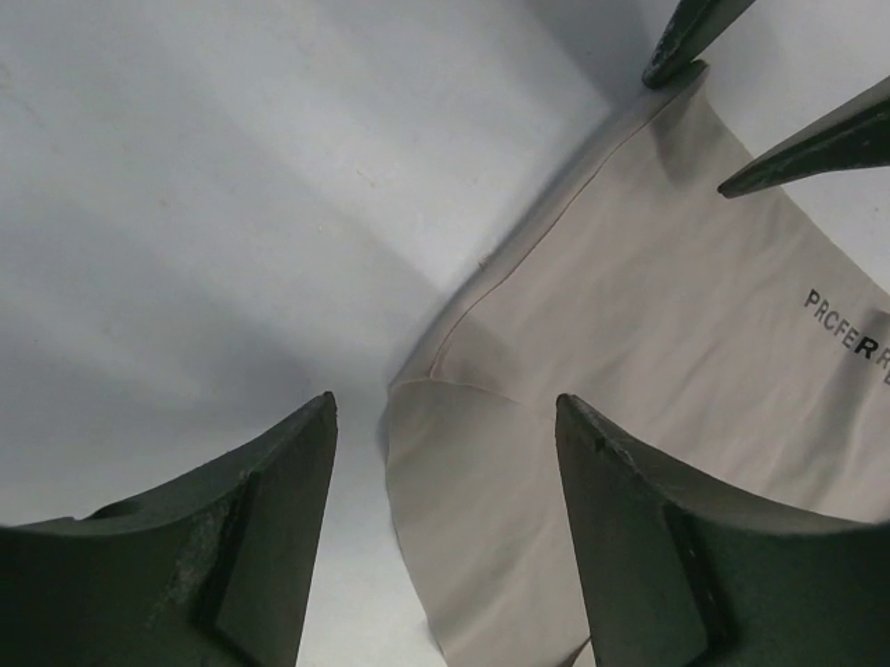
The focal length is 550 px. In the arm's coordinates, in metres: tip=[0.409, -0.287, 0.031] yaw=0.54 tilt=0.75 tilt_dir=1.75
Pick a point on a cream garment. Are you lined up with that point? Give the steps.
Cream garment: at (705, 318)
Spot straight below the gripper: (428, 388)
Error right in the image ≈ 0.104 m
Error up in the image ≈ 0.016 m
Image right, in the arm's axes = (cos(yaw), sin(yaw)) = (cos(0.54), sin(0.54)) = (0.858, 0.514)
Image up, in the arm's axes = (-sin(yaw), cos(yaw)) = (-0.514, 0.858)
Move = error right · image right + error up · image up = 0.104 · (0.858, 0.514) + 0.016 · (-0.514, 0.858) = (0.081, 0.067) m
Goal = tip + move = (0.409, -0.287) + (0.081, 0.067) = (0.490, -0.220) m
Distance to move = √(0.081² + 0.067²) = 0.105 m
Lined up (within 0.02 m)? 0.105 ≥ 0.02, so no
